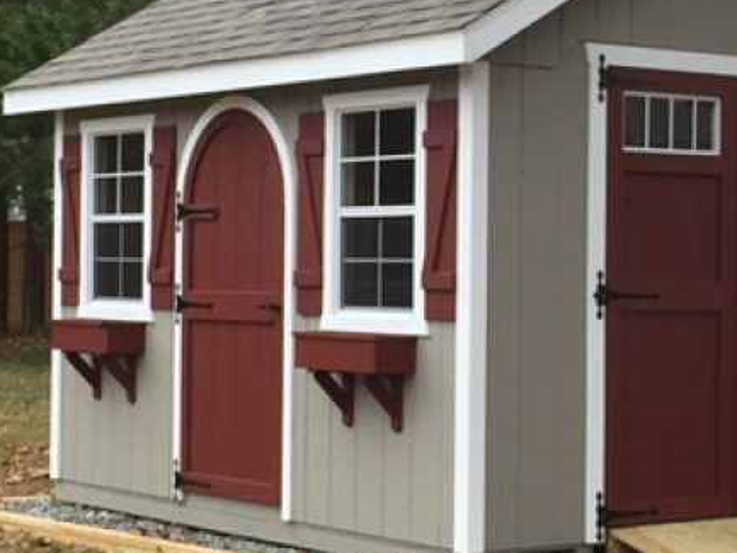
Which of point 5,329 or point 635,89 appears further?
point 5,329

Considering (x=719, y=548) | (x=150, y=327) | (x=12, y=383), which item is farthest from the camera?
(x=12, y=383)

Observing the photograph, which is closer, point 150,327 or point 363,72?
point 363,72

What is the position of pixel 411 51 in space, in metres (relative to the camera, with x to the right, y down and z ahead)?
(0.20, -1.05, 8.81)

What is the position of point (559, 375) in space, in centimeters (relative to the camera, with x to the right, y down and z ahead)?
(92, 48, 906)

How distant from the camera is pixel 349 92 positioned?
31.3 ft

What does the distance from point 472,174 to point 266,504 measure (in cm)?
242

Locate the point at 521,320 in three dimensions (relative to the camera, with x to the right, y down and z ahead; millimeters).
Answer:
(728, 210, 8950)

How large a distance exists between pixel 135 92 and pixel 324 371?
235 centimetres

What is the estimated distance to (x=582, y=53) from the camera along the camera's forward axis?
915 centimetres

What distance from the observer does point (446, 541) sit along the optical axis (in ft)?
29.1

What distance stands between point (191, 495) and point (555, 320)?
280cm

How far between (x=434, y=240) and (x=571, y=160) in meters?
0.78

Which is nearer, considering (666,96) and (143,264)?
(666,96)

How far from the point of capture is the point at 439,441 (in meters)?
8.97

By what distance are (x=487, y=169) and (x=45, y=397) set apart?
11.7 m

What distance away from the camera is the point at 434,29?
8649 millimetres

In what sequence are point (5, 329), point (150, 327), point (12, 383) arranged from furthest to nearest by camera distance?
point (5, 329) → point (12, 383) → point (150, 327)

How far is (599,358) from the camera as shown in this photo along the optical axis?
917cm

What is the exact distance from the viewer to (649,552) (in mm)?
8920

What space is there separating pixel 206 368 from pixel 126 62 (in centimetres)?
195

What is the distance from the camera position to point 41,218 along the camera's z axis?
933 inches

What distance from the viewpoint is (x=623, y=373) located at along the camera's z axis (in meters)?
9.28
